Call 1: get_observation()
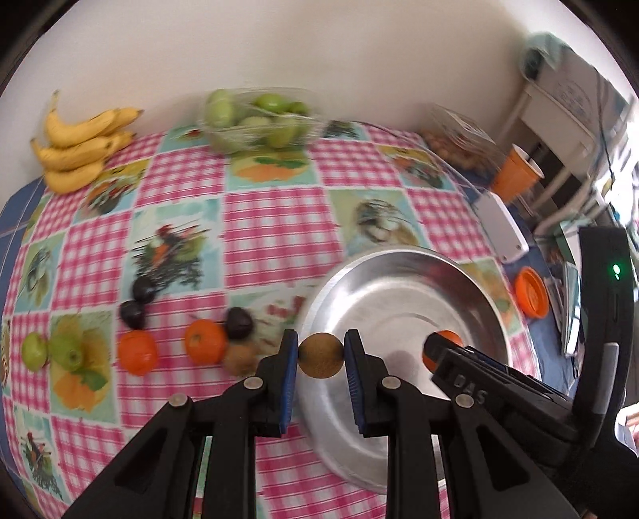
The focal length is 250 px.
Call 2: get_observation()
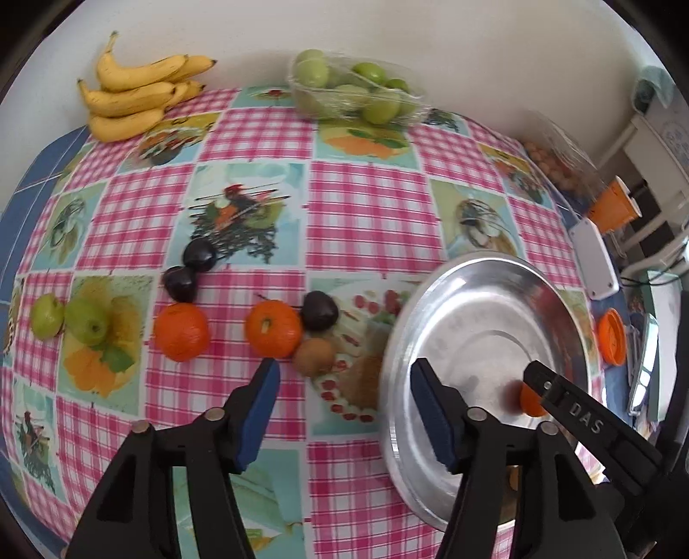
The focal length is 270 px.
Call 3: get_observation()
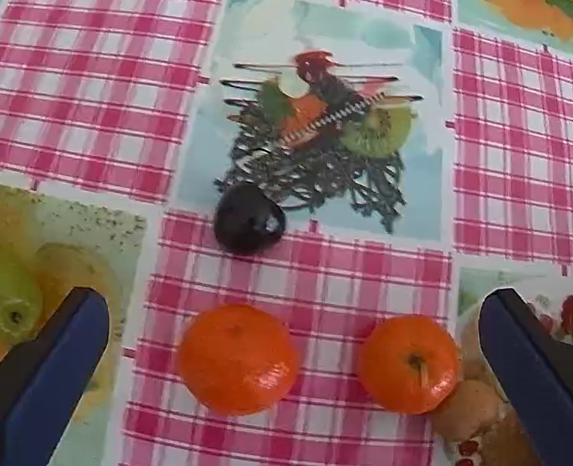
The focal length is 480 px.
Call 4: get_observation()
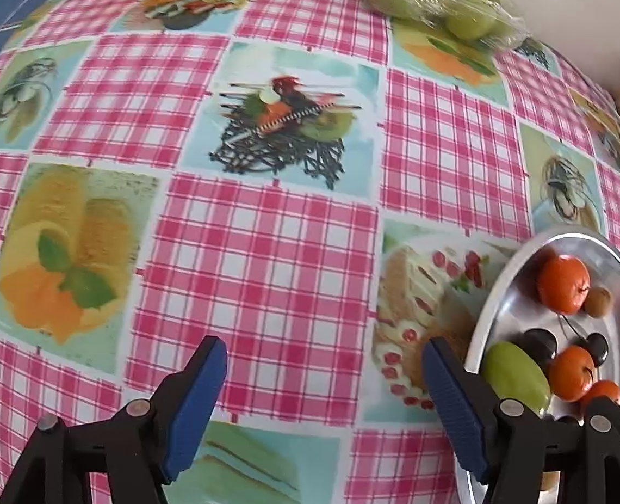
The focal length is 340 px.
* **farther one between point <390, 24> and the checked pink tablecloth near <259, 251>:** point <390, 24>
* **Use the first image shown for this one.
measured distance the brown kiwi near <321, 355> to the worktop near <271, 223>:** 17.9 centimeters
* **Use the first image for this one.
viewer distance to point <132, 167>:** 27.4 centimeters
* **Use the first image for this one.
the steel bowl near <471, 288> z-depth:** 23.4 centimeters
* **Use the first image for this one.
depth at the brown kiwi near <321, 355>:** 12.0 centimeters
